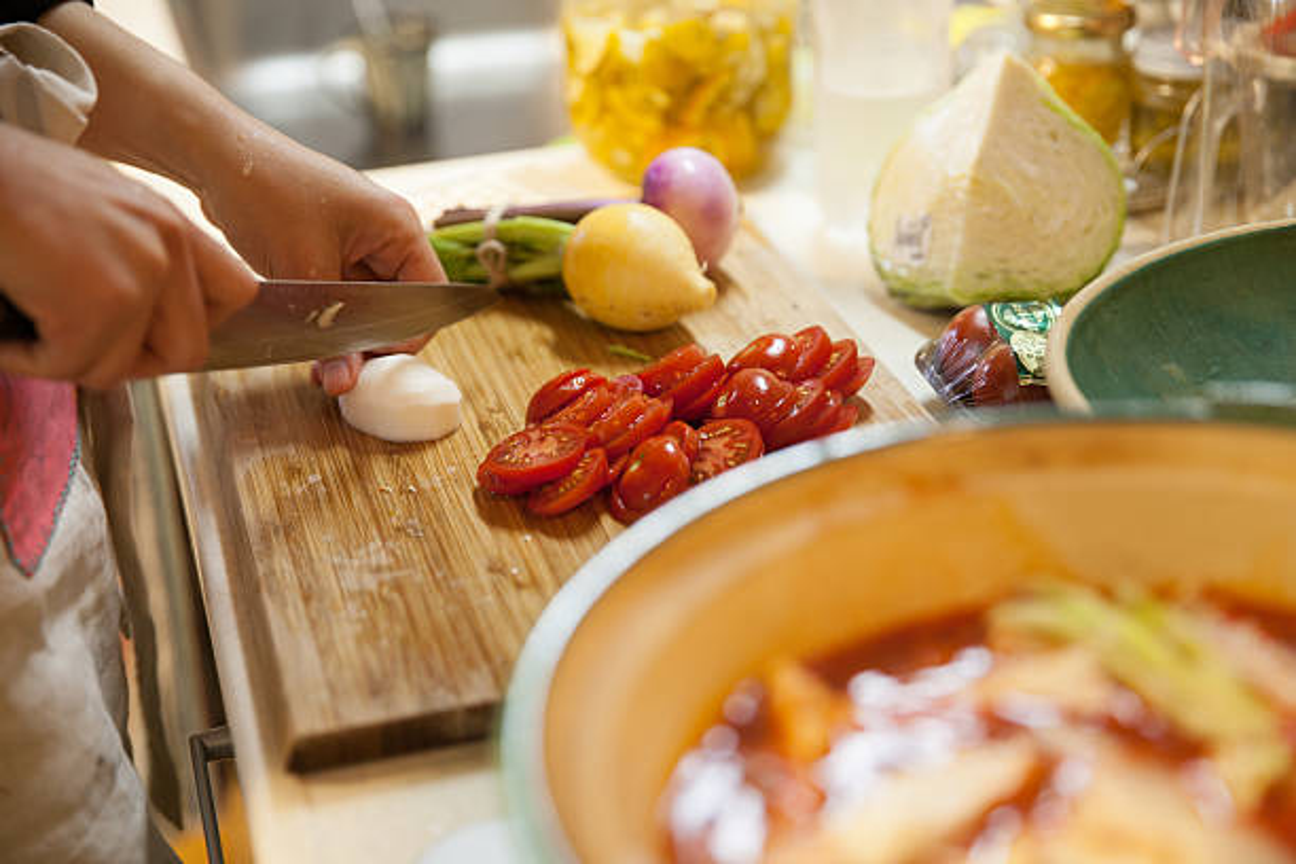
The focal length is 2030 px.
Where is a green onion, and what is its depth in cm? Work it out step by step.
Pixel: (519, 253)
Edge pixels: (433, 246), (562, 257)
Size in the image = √((562 - 433)² + (257 - 246)²) = 129 px
Real size ≈ 7.3 cm
Depth = focal length × real size / size in the image = 2030 × 7.3 / 129 = 114.9 cm
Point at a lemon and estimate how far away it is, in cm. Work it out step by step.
Pixel: (634, 270)
Edge pixels: (568, 240), (714, 301)
Size in the image = √((714 - 568)² + (301 - 240)²) = 158 px
Real size ≈ 8.5 cm
Depth = focal length × real size / size in the image = 2030 × 8.5 / 158 = 109.2 cm
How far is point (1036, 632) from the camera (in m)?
0.707
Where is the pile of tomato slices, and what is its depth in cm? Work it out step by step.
Pixel: (676, 424)
Edge pixels: (477, 479), (871, 365)
Size in the image = √((871 - 477)² + (479 - 365)²) = 410 px
Real size ≈ 19.4 cm
Depth = focal length × real size / size in the image = 2030 × 19.4 / 410 = 96.1 cm
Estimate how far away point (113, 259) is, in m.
0.782
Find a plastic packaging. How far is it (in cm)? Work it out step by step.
Pixel: (992, 354)
Edge pixels: (928, 380), (1059, 312)
Size in the image = √((1059 - 928)² + (380 - 312)²) = 148 px
Real size ≈ 7.2 cm
Depth = focal length × real size / size in the image = 2030 × 7.2 / 148 = 98.8 cm
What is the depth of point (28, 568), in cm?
87.2
